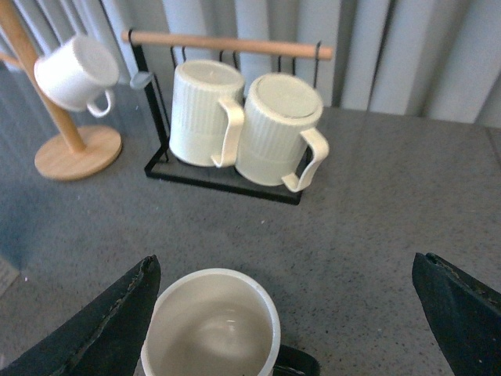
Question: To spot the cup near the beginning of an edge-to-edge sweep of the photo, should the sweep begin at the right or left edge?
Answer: Left.

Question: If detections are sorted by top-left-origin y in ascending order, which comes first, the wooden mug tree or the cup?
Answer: The cup.

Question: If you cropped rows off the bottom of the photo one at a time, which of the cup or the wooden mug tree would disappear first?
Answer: The wooden mug tree.

